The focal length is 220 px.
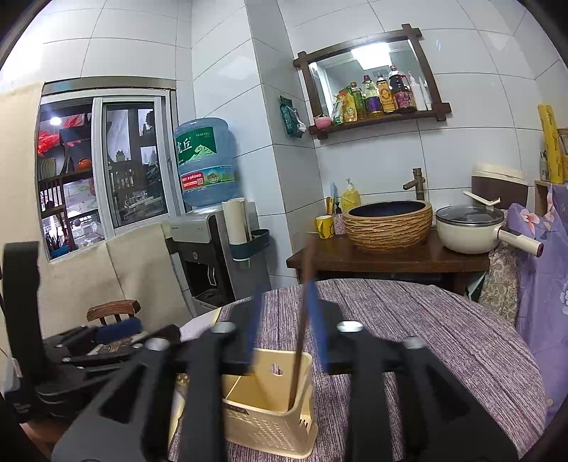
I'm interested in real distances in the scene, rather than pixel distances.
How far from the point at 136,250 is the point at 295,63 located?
1.309m

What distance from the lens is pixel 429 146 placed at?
0.823 meters

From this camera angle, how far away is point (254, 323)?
0.289 ft

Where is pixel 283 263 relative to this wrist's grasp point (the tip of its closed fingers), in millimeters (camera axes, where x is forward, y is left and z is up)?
(857, 4, -118)

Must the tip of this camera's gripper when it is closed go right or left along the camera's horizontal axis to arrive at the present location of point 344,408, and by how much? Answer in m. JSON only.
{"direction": "right", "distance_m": 0.082}

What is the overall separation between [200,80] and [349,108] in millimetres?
854

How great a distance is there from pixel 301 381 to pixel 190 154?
0.869m

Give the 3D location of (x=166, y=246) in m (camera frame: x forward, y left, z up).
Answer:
(0.938, 0.565, -0.080)

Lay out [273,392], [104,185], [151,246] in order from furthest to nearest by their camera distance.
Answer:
[151,246] > [104,185] > [273,392]

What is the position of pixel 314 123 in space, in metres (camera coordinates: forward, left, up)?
(1.042, -0.156, 0.555)

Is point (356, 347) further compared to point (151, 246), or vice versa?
point (151, 246)

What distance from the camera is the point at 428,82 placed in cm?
68.6

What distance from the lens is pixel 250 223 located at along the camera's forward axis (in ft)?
3.087

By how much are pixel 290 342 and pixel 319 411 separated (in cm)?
17.6

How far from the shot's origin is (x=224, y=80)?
88.4 cm

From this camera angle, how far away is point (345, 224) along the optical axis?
32.21 inches

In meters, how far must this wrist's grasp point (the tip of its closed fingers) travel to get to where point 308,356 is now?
0.086

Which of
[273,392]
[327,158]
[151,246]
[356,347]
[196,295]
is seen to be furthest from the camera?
[327,158]

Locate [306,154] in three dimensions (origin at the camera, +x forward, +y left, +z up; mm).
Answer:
(1074, -113, 384)

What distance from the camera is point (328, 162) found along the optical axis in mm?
1141

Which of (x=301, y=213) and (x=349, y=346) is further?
(x=301, y=213)

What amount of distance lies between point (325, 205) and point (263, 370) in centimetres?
108.2

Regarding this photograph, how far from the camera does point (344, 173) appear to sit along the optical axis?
1.108 m

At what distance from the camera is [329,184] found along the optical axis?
3.831 ft

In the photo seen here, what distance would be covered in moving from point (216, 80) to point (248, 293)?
108.1cm

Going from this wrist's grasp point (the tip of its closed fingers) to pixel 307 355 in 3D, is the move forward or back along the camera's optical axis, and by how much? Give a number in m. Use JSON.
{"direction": "forward", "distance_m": 0.041}

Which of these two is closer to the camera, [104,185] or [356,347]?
[356,347]
